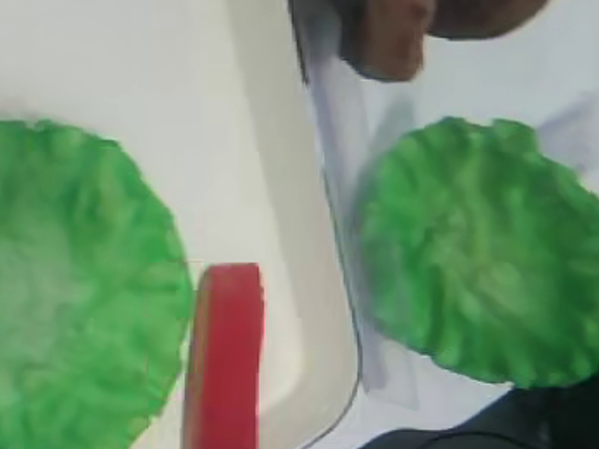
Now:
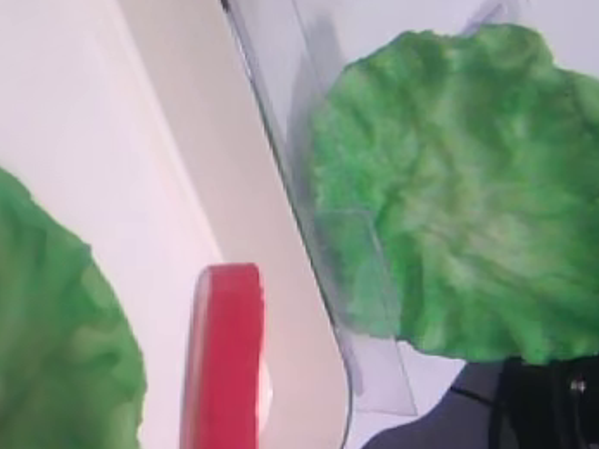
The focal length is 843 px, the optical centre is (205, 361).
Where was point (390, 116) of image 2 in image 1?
[431, 175]
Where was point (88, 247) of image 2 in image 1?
[173, 217]
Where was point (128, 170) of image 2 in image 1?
[220, 176]
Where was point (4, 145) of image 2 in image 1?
[136, 144]
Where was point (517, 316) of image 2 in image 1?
[511, 348]
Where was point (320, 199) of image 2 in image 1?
[369, 227]
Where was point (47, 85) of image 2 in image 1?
[173, 111]
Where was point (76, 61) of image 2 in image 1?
[197, 98]
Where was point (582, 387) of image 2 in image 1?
out of view
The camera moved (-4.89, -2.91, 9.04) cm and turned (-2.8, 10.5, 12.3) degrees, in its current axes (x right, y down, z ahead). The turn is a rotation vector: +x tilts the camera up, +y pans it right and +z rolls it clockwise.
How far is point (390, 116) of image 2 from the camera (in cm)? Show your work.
Same point in image 1: (431, 175)
Lens distortion: small
Without the rotation = (431, 175) rotated by (2.8, -10.5, -12.3) degrees = (226, 110)
Disparity in x = 226 - 390 = -164 px
Pixels from centre = 226 - 205 = 21 px
Depth = (focal length * move right - pixels from centre * move ahead) / disparity = (843 * (-4.89) - 21 * 9.04) / (-164) = (-4122.27 - 189.84) / (-164) = -4312.11 / (-164) = 26.3 cm
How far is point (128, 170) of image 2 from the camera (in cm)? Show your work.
Same point in image 1: (220, 176)
Lens distortion: small
Without the rotation = (220, 176) rotated by (2.8, -10.5, -12.3) degrees = (19, 147)
Disparity in x = 19 - 128 = -109 px
Pixels from centre = 19 - 205 = -186 px
Depth = (focal length * move right - pixels from centre * move ahead) / disparity = (843 * (-4.89) - (-186) * 9.04) / (-109) = (-4122.27 - (-1681.44)) / (-109) = -2440.83 / (-109) = 22.4 cm
